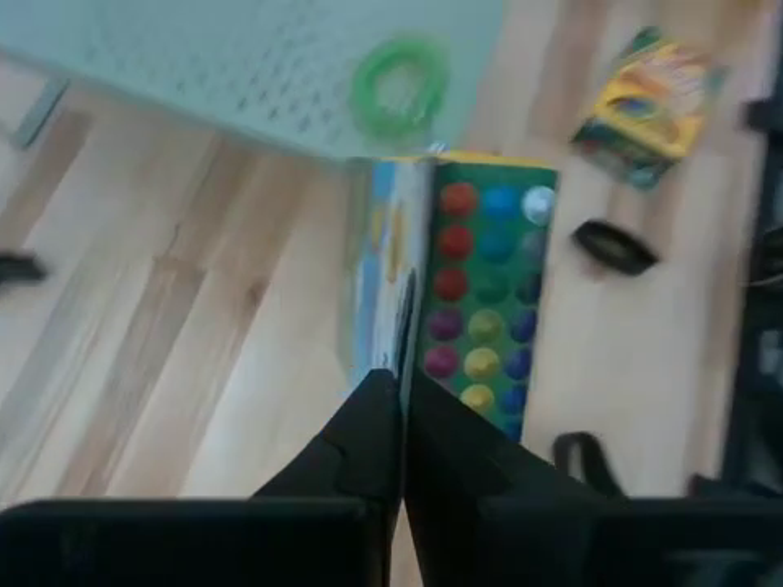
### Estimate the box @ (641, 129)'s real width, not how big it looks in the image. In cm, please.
7.6cm

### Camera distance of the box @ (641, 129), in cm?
38.4cm

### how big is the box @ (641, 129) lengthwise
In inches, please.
4.5in

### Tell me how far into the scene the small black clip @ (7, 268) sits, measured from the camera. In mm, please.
350mm

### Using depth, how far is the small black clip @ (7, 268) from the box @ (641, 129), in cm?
45.6cm

